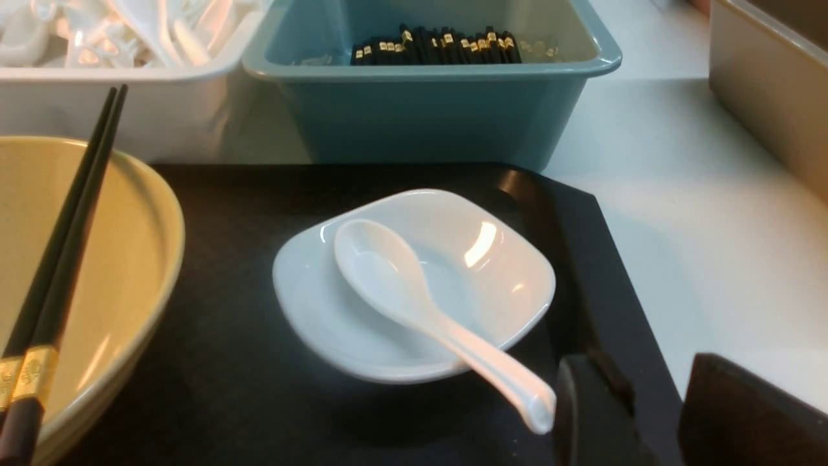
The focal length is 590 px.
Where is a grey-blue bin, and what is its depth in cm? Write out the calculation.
Location: (458, 112)
Endpoints: (277, 85), (583, 85)
Size in pixels = 583 - 277 = 306 px
Actual size: about 18.1 cm
Distance from the camera = focal length * actual size / size in pixels = 590 * 18.1 / 306 = 34.9 cm
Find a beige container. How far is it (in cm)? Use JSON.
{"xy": [768, 43], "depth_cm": 39.9}
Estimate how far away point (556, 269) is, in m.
0.304
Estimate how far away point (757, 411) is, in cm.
9.0
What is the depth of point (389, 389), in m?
0.266
